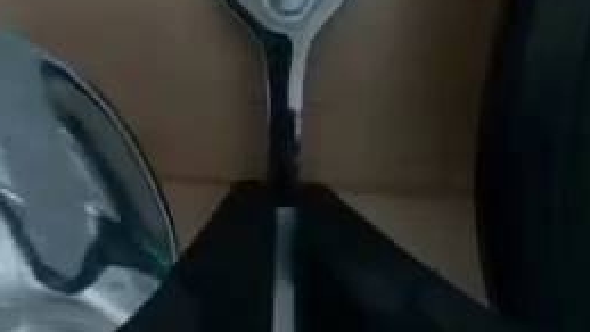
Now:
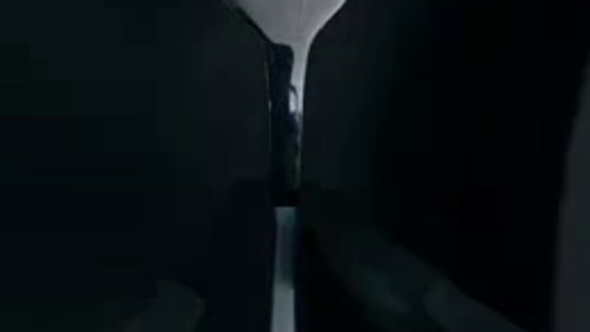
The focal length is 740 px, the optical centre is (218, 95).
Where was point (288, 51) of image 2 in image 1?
moved
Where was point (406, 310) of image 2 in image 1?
on the gripper
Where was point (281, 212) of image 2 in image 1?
on the gripper
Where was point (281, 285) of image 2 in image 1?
on the gripper
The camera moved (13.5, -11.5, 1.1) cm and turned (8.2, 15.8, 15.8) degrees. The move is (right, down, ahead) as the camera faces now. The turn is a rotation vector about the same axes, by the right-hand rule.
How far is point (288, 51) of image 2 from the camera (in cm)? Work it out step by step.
Match in image 1: it moved, so can't triangulate
Depth ≈ 9.9 cm
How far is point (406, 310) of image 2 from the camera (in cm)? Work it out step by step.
Match in image 1: it moves with the camera, so can't triangulate
Depth ≈ 6.8 cm
